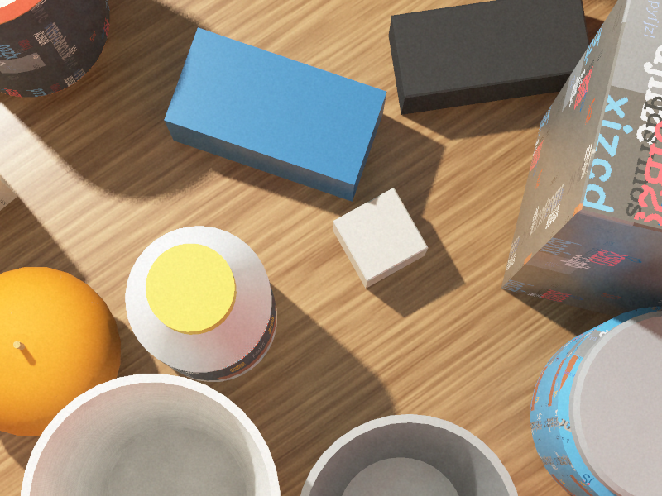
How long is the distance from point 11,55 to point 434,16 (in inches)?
6.56

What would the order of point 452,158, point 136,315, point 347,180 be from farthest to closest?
point 452,158 → point 347,180 → point 136,315

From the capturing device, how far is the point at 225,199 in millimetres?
705

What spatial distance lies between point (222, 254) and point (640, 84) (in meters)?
0.173

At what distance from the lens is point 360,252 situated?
67.5 cm

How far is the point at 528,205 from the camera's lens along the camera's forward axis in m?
0.667

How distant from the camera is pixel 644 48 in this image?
0.493m

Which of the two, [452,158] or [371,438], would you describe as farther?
[452,158]

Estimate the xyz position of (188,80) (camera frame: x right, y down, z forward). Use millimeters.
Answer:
(-56, -65, 668)

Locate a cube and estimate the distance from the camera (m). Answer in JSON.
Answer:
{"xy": [379, 237], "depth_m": 0.676}

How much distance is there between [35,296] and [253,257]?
8.9 centimetres

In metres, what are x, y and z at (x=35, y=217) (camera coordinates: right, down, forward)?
(-0.121, -0.013, 0.704)

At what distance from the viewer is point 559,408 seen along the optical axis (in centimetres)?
60.8

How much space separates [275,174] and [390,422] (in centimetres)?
13.3

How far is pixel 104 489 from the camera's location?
0.682 metres

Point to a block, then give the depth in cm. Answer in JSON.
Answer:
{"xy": [275, 114], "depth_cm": 66.7}

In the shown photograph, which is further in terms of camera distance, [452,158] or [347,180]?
[452,158]

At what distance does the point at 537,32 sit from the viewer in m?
0.680

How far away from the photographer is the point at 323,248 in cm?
70.3
